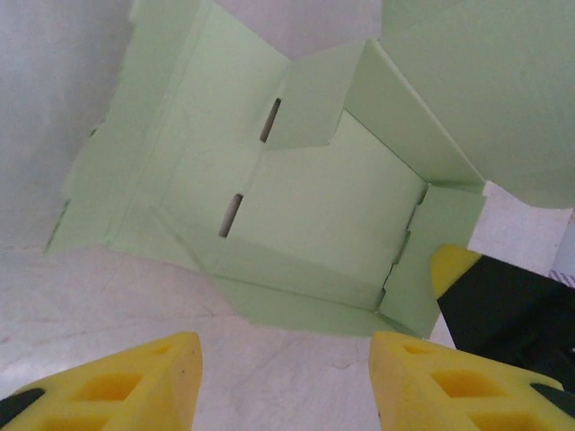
camera range to the paper box at 314,202:
19 cm
farther from lens, the spot at pixel 195,182 or the spot at pixel 387,165:
the spot at pixel 387,165
the spot at pixel 548,73 distance from lens:
12 cm
